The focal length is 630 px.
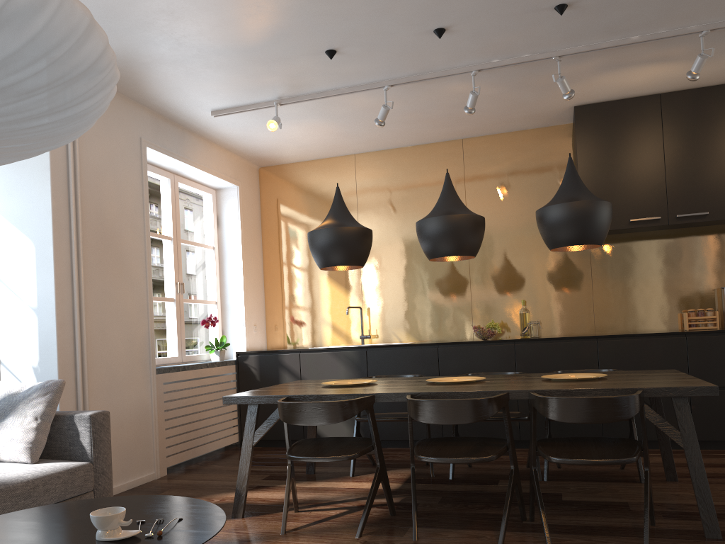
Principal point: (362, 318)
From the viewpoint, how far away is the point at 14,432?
3.15 metres

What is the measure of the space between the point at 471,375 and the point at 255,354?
2.37m

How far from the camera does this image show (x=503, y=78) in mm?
4531

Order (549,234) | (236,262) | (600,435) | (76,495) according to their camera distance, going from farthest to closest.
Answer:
(236,262) > (600,435) > (549,234) > (76,495)

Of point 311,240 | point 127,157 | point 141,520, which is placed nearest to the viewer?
point 141,520

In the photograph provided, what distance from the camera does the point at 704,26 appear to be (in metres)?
3.86

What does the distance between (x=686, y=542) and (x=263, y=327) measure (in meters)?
4.52

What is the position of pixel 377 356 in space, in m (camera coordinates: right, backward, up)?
(0.13, -5.41, -0.32)

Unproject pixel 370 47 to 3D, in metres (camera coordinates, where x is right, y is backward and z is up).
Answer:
(0.05, -3.93, 1.71)

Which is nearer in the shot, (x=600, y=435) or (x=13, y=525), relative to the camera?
(x=13, y=525)

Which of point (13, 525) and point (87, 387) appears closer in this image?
point (13, 525)

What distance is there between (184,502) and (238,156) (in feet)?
15.4

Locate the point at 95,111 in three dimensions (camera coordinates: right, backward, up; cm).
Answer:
(-65, -151, 50)

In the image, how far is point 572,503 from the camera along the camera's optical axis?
11.3 feet

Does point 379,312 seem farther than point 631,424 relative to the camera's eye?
Yes

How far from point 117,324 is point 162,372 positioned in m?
0.61

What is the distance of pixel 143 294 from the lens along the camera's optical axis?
4.61 metres

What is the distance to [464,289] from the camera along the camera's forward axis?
19.3 feet

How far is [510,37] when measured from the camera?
390 centimetres

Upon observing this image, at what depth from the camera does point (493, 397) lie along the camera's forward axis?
2.89 meters

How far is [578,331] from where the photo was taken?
5.59 meters

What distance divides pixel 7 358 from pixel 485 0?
3.55 meters

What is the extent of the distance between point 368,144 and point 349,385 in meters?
2.97
